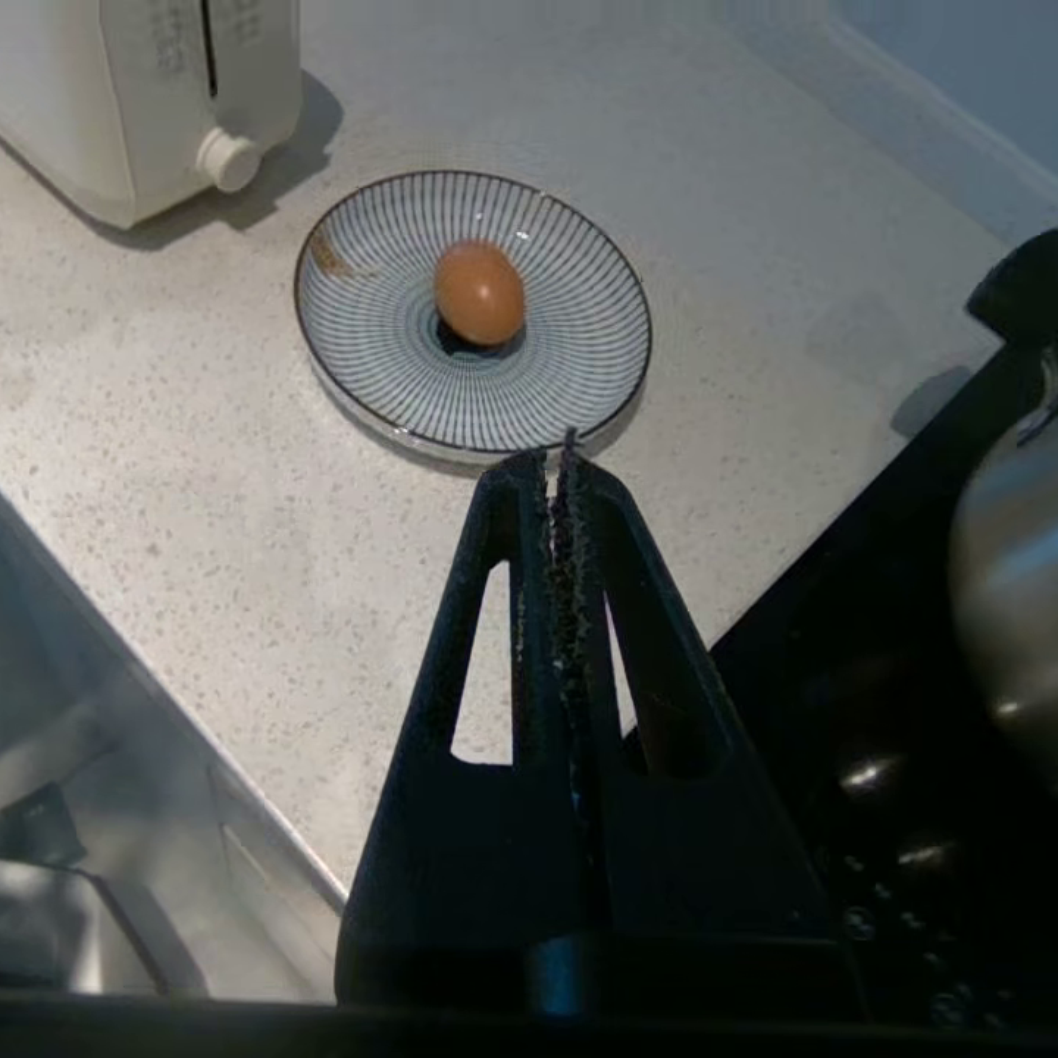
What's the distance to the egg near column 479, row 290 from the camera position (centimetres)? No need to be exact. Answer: about 46 cm
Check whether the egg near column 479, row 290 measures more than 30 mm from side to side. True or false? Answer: true
